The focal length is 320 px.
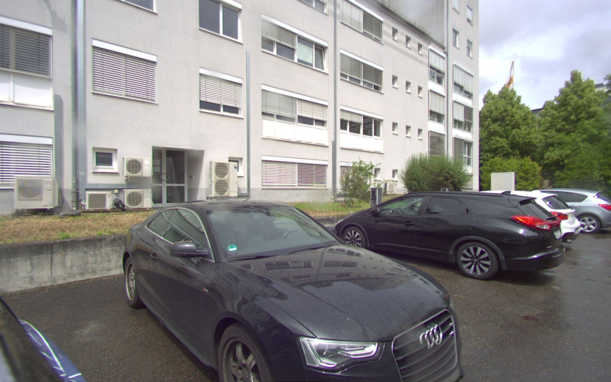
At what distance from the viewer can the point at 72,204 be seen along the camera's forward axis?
30.8ft

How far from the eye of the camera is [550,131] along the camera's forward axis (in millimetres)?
35636

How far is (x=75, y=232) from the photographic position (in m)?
5.58

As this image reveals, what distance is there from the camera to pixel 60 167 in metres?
9.17

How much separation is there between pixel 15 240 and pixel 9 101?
5.90 m

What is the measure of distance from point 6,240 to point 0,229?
1.53 metres

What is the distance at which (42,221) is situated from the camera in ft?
24.4

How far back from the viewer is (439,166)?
15592mm

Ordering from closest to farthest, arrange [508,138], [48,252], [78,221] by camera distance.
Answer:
[48,252], [78,221], [508,138]

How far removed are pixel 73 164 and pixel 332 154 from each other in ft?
37.5

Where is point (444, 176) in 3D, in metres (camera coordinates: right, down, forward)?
(7.06, -0.63, 15.62)

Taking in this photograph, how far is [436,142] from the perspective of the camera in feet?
82.3

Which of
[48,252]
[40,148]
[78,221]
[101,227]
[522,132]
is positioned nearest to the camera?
[48,252]

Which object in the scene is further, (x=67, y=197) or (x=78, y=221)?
(x=67, y=197)

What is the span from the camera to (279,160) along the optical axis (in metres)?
14.6

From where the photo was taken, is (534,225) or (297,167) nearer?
(534,225)

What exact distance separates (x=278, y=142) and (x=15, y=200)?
30.6 feet

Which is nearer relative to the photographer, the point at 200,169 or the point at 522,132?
the point at 200,169

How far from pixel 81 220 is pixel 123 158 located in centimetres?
294

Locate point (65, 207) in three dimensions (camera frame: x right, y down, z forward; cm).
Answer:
(-693, 49, 933)

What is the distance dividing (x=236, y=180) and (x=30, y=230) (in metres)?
7.20

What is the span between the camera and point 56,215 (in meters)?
8.61

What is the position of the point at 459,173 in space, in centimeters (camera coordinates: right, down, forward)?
(805, -81, 1610)
